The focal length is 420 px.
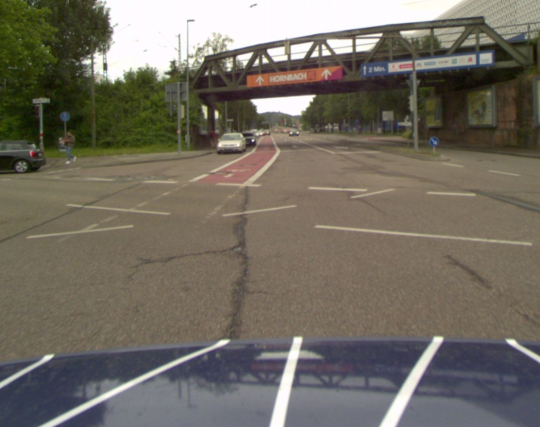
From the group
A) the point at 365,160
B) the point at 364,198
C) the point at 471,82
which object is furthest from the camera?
the point at 471,82

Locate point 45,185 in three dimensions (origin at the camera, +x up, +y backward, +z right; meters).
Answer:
(1.05, -14.83, -7.58)

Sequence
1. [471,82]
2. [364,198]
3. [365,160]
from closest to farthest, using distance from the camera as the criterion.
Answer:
[364,198] → [365,160] → [471,82]

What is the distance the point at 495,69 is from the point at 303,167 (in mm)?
15014

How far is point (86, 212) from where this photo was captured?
9.83 metres

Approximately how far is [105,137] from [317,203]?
2723cm

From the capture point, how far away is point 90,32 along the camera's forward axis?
105ft

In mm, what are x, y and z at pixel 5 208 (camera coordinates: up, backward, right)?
(199, -10315, -6125)

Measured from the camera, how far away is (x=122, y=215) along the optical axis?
8.99 meters

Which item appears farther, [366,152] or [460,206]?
[366,152]

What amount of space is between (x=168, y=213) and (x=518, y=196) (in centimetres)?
790

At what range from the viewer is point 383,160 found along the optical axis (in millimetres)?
21450

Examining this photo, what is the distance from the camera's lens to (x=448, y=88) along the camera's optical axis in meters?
34.4

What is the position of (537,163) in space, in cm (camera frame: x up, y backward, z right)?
(225, -1815, 1233)

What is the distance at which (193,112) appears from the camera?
1379 inches

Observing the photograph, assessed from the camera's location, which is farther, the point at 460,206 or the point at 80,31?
the point at 80,31

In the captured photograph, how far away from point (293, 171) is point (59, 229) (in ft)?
31.6

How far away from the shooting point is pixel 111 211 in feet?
30.9

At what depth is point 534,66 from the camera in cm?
2298

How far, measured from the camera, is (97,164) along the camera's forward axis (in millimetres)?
22956

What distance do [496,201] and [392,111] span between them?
69184mm

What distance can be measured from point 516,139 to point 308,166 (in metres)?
14.8

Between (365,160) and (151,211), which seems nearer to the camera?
(151,211)
